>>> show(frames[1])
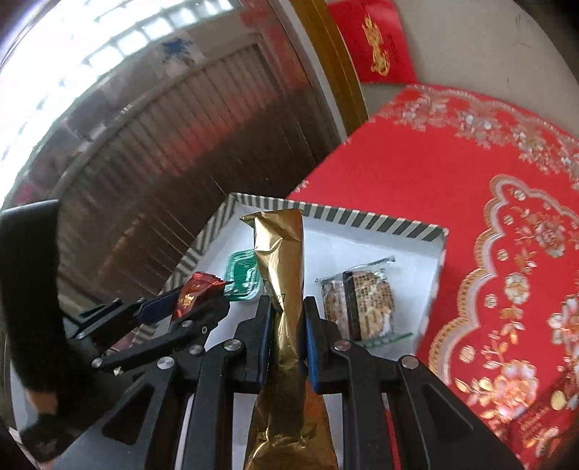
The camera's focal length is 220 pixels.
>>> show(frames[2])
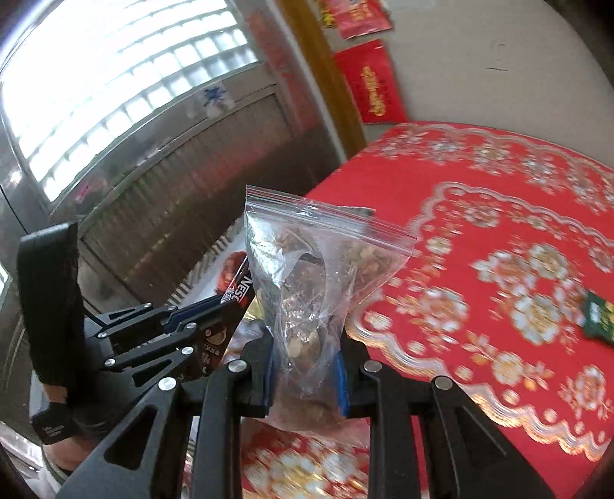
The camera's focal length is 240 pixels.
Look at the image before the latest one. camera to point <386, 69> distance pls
14.9 in
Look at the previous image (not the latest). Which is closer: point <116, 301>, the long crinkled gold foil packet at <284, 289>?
the long crinkled gold foil packet at <284, 289>
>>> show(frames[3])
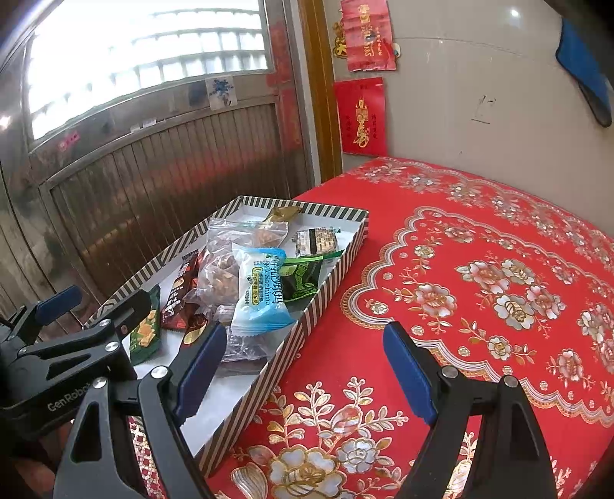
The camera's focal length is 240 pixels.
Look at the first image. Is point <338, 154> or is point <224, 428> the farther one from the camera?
point <338, 154>
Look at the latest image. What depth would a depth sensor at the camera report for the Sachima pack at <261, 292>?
6.6 in
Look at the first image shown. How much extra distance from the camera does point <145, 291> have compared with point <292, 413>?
12.5 in
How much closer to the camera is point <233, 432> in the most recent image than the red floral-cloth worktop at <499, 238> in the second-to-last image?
3.2 in
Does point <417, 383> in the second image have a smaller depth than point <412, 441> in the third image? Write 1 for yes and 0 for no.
1
